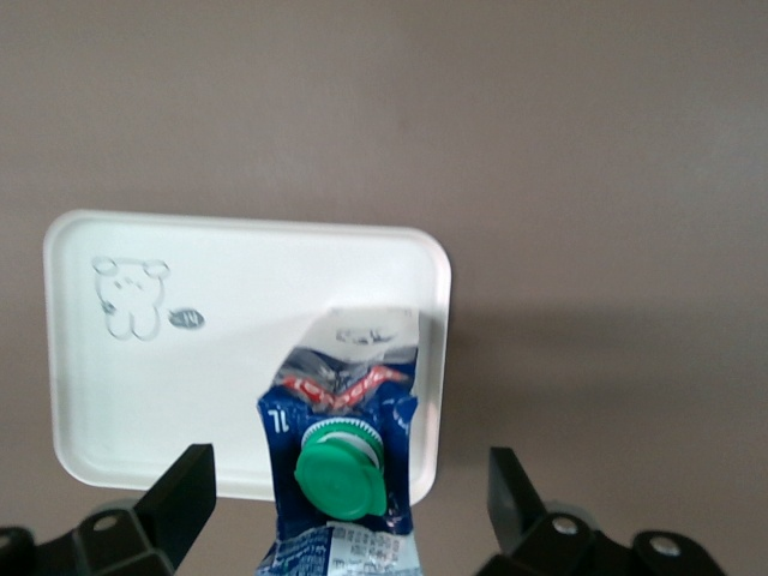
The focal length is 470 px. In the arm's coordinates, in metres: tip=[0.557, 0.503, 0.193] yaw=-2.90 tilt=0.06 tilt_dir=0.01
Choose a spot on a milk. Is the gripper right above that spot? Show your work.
Milk: pixel (342, 450)
Spot straight below the gripper: (356, 456)
Offset right in the picture ≈ -0.005 m
Offset up in the picture ≈ 0.002 m
Picture right, in the arm's axes = (cos(yaw), sin(yaw)) = (cos(-2.90), sin(-2.90)) = (-0.971, -0.239)
Picture up, in the arm's axes = (-sin(yaw), cos(yaw)) = (0.239, -0.971)
Move = offset right * picture right + offset up * picture up = -0.005 * (-0.971, -0.239) + 0.002 * (0.239, -0.971) = (0.005, -0.001) m
New position = tip + move = (0.557, 0.503) + (0.005, -0.001) = (0.562, 0.502) m
Length of the move = sqrt(0.005^2 + (-0.001)^2) = 0.005 m
Lined up (within 0.02 m)? 0.005 < 0.02, so yes
